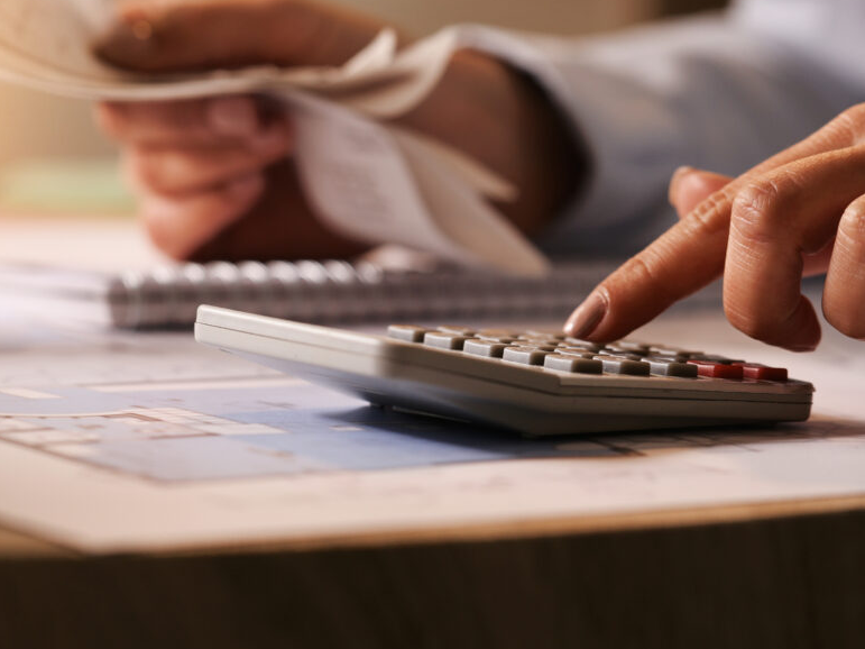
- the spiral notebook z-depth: 0.630 m.
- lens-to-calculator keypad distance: 0.467 m.
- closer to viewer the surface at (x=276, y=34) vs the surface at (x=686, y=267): The surface at (x=686, y=267).
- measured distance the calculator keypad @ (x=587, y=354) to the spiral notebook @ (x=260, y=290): 0.179 m.
